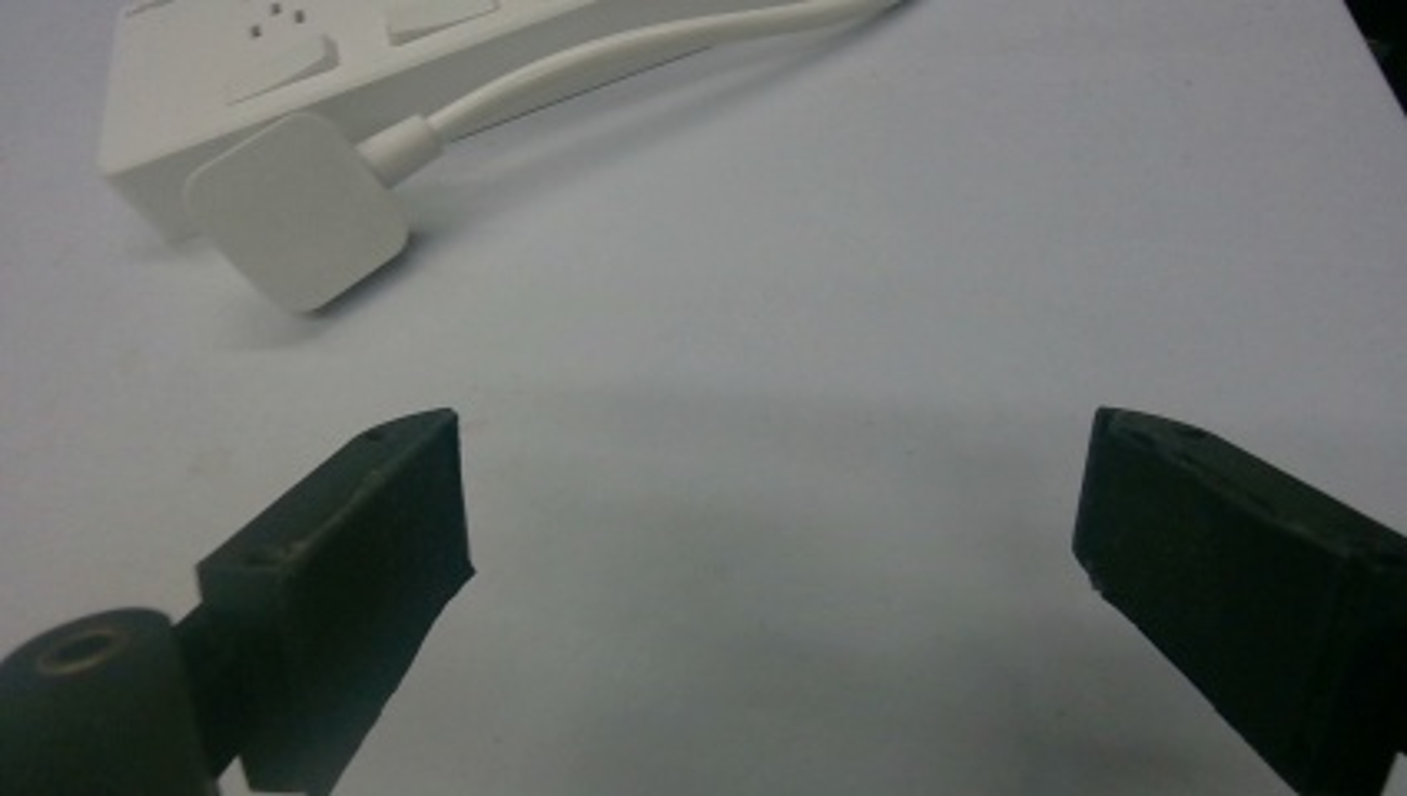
Input: narrower than 3 inches, the plug at (x=290, y=207)?
Output: yes
Input: Identify the one closer to the camera: the white power strip at (x=227, y=64) or the plug at (x=290, y=207).
Output: plug
Input: What distance is there between the white power strip at (x=227, y=64) and the plug at (x=290, y=207) (inches)? Round it. Digits only.
Output: 3
